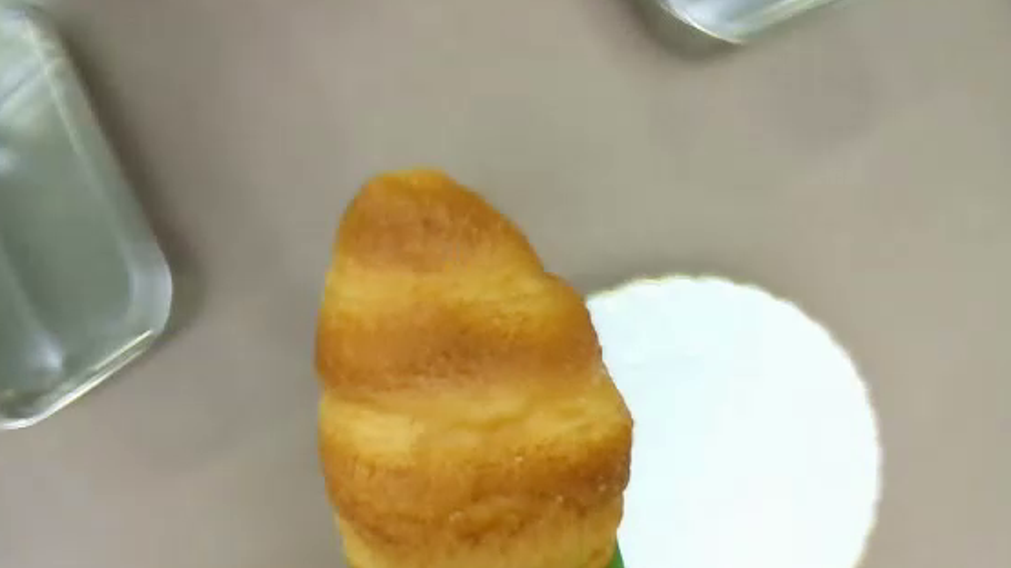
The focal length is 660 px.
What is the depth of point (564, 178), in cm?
29.2
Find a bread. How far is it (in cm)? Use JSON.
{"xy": [469, 435], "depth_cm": 10.2}
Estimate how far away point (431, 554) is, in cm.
10.4
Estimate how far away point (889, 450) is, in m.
0.307
